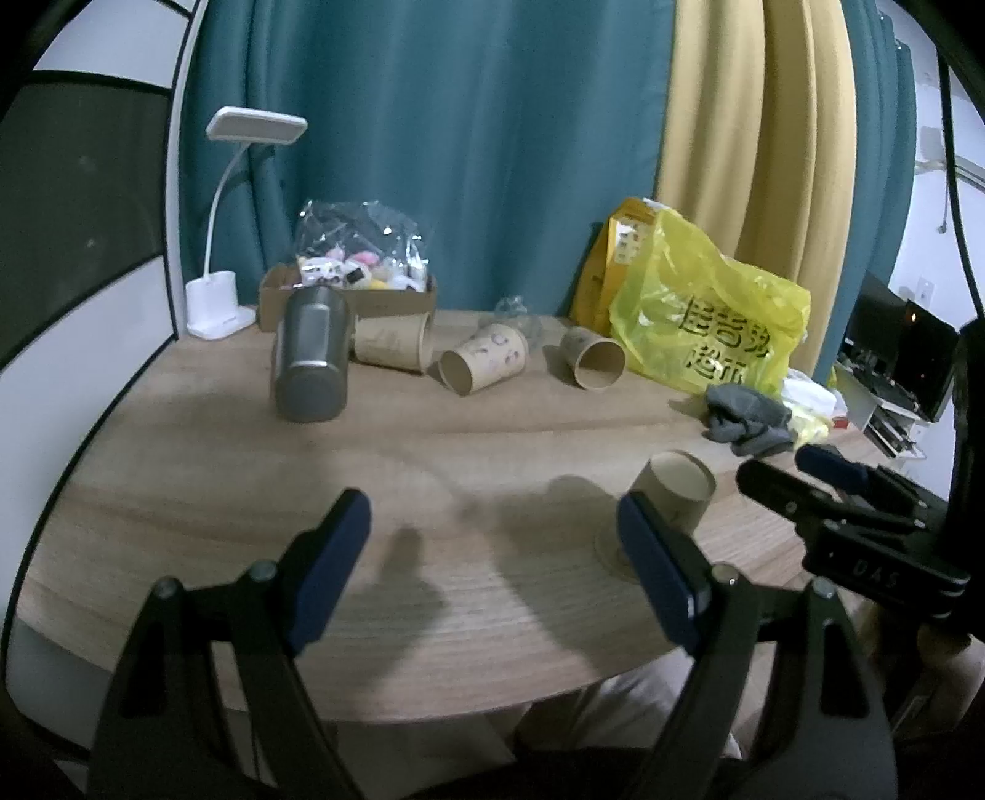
(1) check: width of the paper cup located at (497, 354) < 26 millimeters?
Solution: No.
(2) At what distance from the camera does the paper cup located at (497, 354) appear, in millimetres? Digits only.
Solution: 410
(3) Which is closer to the camera if you compare the grey cloth located at (743, 418) and the yellow plastic bag located at (695, 317)?
Solution: grey cloth
(4) What does the paper cup located at (497, 354) measure lengthwise, in millimetres? Digits only.
Solution: 105
(5) The yellow plastic bag located at (695, 317) to the grey cloth located at (743, 418), how far, in millimetres? Digits only.
Solution: 182
